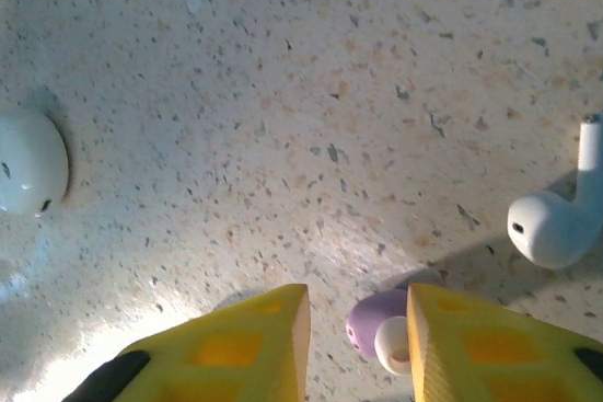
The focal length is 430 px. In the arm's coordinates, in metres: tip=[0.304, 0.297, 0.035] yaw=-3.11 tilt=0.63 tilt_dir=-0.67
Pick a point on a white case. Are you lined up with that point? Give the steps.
White case: pixel (27, 161)
Spot straight below the gripper: (402, 271)
Gap right in the image ≈ -0.160 m
Gap up in the image ≈ 0.025 m
Image right, in the arm's axes = (cos(yaw), sin(yaw)) = (cos(-3.11), sin(-3.11)) = (-1.000, -0.032)
Image up, in the arm's axes = (-sin(yaw), cos(yaw)) = (0.032, -1.000)
Move = gap right · image right + gap up · image up = -0.160 · (-1.000, -0.032) + 0.025 · (0.032, -1.000) = (0.161, -0.020) m
Target = tip + move = (0.304, 0.297) + (0.161, -0.020) = (0.465, 0.277) m
Distance to move = √(0.161² + (-0.020)²) = 0.162 m
Lined up (within 0.02 m)? 0.162 ≥ 0.02, so no
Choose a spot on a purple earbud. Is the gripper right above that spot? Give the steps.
Purple earbud: pixel (367, 326)
Spot straight below the gripper: (402, 271)
Gap right in the image ≈ -0.004 m
Gap up in the image ≈ -0.011 m
Image right, in the arm's axes = (cos(yaw), sin(yaw)) = (cos(-3.11), sin(-3.11)) = (-1.000, -0.032)
Image up, in the arm's axes = (-sin(yaw), cos(yaw)) = (0.032, -1.000)
Move = gap right · image right + gap up · image up = -0.004 · (-1.000, -0.032) + (-0.011) · (0.032, -1.000) = (0.004, 0.011) m
Target = tip + move = (0.304, 0.297) + (0.004, 0.011) = (0.308, 0.308) m
Distance to move = √(0.004² + 0.011²) = 0.012 m
Lined up (within 0.02 m)? 0.012 < 0.02, so yes
